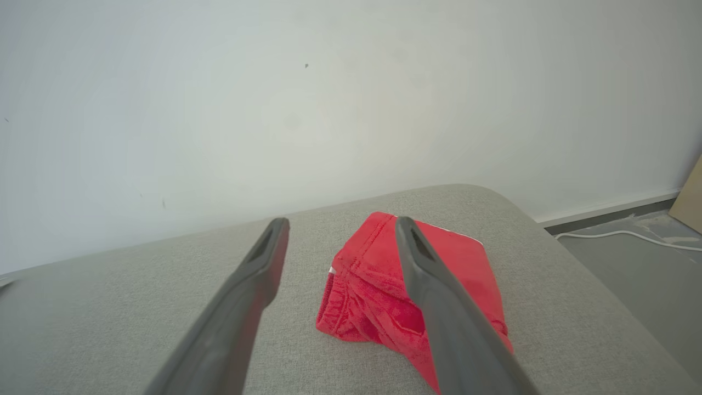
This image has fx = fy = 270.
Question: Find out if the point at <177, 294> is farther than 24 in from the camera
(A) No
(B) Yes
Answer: A

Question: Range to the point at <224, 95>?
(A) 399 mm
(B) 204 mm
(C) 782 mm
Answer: A

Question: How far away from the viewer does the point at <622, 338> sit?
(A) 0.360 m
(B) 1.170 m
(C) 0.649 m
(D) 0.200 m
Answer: D

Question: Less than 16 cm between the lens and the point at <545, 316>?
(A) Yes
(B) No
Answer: B

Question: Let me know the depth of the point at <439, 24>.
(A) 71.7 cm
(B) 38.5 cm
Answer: B

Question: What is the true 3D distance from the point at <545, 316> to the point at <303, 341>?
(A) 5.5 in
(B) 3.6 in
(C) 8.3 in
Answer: C

